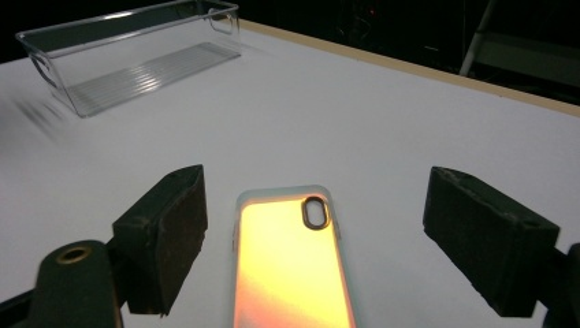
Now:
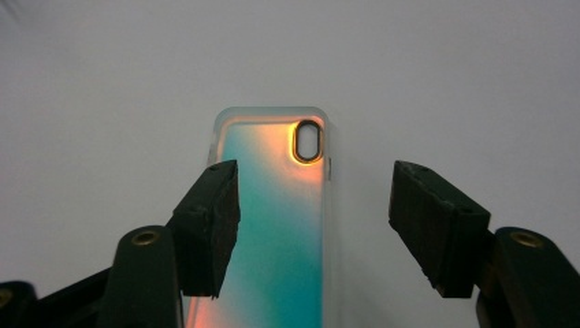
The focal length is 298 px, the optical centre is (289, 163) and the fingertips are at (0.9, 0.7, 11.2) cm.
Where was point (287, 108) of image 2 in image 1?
[294, 188]
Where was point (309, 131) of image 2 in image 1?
[316, 205]
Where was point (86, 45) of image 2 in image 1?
[114, 152]
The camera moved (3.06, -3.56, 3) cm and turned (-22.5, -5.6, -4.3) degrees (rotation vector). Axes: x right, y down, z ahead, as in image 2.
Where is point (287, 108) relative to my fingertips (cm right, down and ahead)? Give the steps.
In image 1: (294, 188)
Lens distortion: small
With the camera's turn undone = (294, 188) rotated by (22.5, 5.6, 4.3) degrees = (327, 69)
Disparity in x = 327 − 287 = 40 px
Pixels from centre = 327 − 289 = 38 px
Depth = (focal length × move right − pixels from centre × move ahead) ÷ disparity = (298 × 3.06 − 38 × 3) ÷ 40 = (911.88 − 114) ÷ 40 = 797.88 ÷ 40 = 19.9 cm
Right of the camera = (x − centre x) × depth ÷ focal length = (287 − 289) × 19.9 ÷ 298 = -0.1 cm
Down from the camera = (y − centre y) × depth ÷ focal length = (108 − 163) × 19.9 ÷ 298 = -3.7 cm
From the fingertips = (right, down, depth) − fingertips = (-0.1, -3.7, 19.9) − (0.9, 0.7, 11.2) = (-1.0, -4.4, 8.7) cm
Between the fingers? no
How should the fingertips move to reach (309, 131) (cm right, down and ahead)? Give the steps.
In image 1: (316, 205)
Lens distortion: small
With the camera's turn undone = (316, 205) rotated by (22.5, 5.6, 4.3) degrees = (348, 89)
Disparity in y = 89 − 131 = -42 px
Pixels from centre = 89 − 163 = -74 px
Depth = (focal length × move down − pixels from centre × move ahead) ÷ disparity = (298 × (-3.56) − (-74) × 3) ÷ (-42) = (-1060.88 − (-222)) ÷ (-42) = -838.88 ÷ (-42) = 20.0 cm
Right of the camera = (x − centre x) × depth ÷ focal length = (309 − 289) × 20.0 ÷ 298 = 1.3 cm
Down from the camera = (y − centre y) × depth ÷ focal length = (131 − 163) × 20.0 ÷ 298 = -2.1 cm
From the fingertips = (right, down, depth) − fingertips = (1.3, -2.1, 20.0) − (0.9, 0.7, 11.2) = (0.4, -2.8, 8.8) cm
Between the fingers? no
